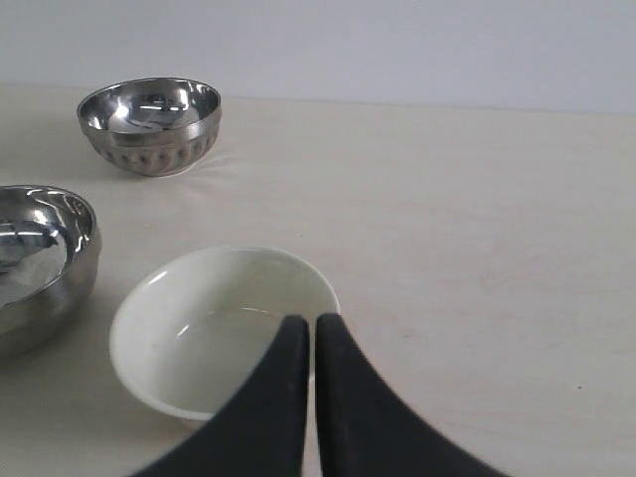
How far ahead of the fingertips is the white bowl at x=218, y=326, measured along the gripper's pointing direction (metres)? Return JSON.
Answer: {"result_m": 0.196}
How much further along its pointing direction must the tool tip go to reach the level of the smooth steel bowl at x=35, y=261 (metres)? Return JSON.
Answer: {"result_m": 0.224}
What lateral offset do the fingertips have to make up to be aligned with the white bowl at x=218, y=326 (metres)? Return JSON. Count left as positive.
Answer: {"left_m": 0.066}
